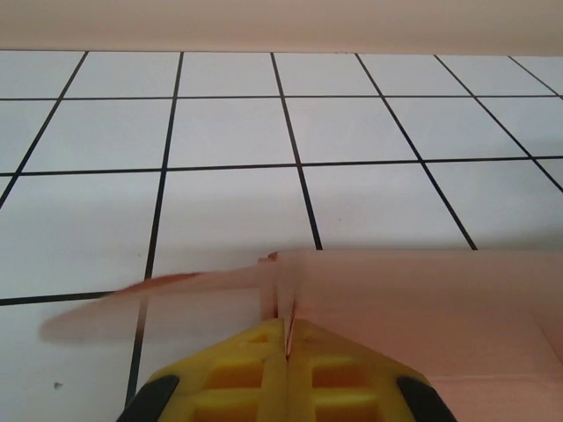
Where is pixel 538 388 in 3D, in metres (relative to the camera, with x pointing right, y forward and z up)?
(0.123, 0.164, -0.083)

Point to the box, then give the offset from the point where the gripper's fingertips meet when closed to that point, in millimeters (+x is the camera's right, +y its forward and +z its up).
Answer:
[422, 299], offset (77, 97, -13)

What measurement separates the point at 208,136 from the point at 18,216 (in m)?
0.140

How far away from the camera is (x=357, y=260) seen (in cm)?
20.8

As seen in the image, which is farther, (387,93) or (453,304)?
(387,93)

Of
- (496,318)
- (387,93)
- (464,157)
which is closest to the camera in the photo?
(496,318)

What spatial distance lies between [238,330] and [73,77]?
305 mm

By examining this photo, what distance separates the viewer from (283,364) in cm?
6.9

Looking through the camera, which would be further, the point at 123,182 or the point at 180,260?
the point at 123,182

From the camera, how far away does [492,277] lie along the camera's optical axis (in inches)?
8.00

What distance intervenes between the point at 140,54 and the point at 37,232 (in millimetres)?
246

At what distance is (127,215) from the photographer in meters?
0.221

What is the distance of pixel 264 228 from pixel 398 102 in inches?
8.15

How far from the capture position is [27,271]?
0.624 ft

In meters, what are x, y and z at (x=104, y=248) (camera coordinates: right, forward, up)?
(-0.103, 0.204, -0.021)

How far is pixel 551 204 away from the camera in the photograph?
9.95 inches

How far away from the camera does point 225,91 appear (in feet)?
1.089

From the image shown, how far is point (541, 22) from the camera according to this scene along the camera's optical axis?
43.5 cm
